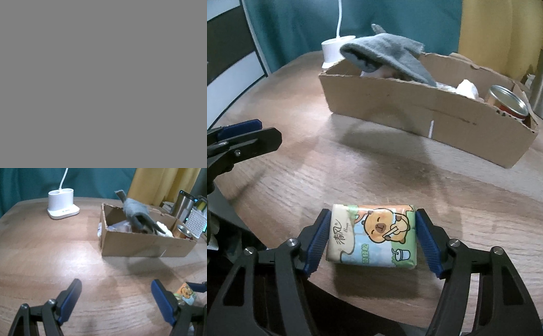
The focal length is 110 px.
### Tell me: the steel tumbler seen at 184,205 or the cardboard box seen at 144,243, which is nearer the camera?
The cardboard box

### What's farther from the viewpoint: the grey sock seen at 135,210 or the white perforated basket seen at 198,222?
The white perforated basket

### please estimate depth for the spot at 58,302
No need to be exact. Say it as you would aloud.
Seventy-four millimetres

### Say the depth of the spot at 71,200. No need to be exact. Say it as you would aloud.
Three hundred thirty-two millimetres

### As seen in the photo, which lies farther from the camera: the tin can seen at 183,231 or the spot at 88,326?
The tin can seen at 183,231

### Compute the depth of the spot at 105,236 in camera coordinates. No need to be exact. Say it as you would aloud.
One hundred seventy-eight millimetres

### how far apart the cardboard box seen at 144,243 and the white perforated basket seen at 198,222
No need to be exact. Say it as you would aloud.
Three hundred eighty-one millimetres

